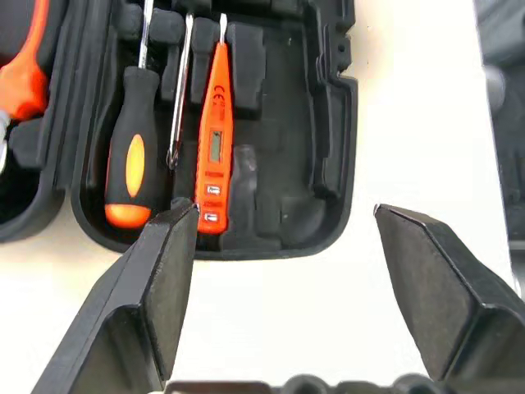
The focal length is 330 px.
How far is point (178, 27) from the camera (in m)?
0.17
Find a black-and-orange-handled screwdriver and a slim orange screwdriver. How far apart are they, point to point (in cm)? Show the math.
Black-and-orange-handled screwdriver: pixel (134, 182), depth ≈ 15.2 cm
Slim orange screwdriver: pixel (216, 133), depth ≈ 16.7 cm
Gap across the image ≈ 4.5 cm
Depth gap = 16.7 - 15.2 = 1.5 cm
Total distance = √(gap across the image² + depth gap²) = √(4.5² + 1.5²) = 4.7 cm
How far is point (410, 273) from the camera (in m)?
0.08
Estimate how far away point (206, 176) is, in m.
0.16
